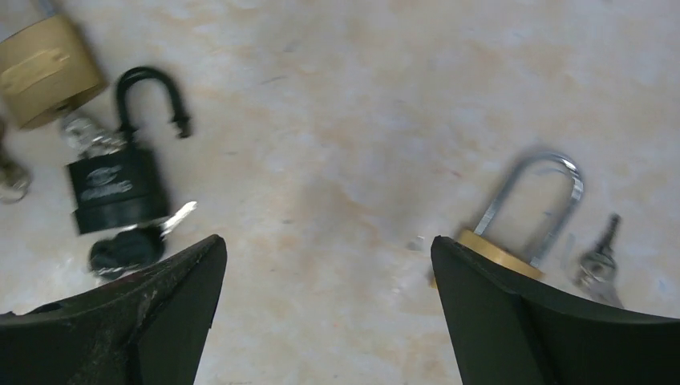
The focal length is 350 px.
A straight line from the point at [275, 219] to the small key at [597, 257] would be 22 centimeters long.
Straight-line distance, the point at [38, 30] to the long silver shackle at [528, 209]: 34 centimeters.
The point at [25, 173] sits 25 centimeters from the camera.
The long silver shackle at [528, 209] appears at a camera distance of 23 centimeters.
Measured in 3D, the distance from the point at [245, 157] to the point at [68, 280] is 17 centimeters.
